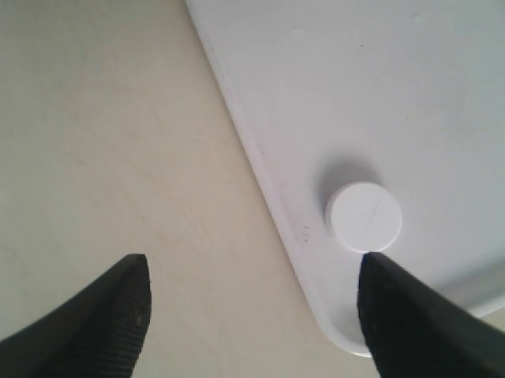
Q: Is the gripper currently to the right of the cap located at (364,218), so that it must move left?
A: no
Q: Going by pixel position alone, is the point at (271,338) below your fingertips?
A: yes
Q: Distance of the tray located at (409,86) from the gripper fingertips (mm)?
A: 166 millimeters
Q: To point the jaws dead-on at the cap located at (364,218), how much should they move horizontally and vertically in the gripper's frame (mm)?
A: right 60 millimeters, down 22 millimeters
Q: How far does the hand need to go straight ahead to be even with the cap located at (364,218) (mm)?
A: 85 millimeters
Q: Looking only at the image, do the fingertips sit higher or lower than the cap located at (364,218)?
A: lower
